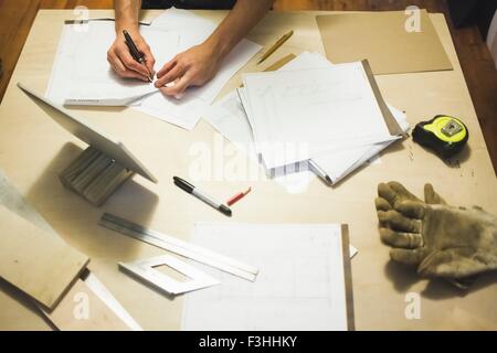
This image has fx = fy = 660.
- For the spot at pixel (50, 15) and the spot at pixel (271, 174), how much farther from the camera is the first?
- About 0.8 feet
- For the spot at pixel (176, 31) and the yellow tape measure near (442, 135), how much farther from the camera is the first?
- About 0.6 feet
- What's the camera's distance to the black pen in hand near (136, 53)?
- About 4.3 feet
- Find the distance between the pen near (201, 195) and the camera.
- About 3.8 feet
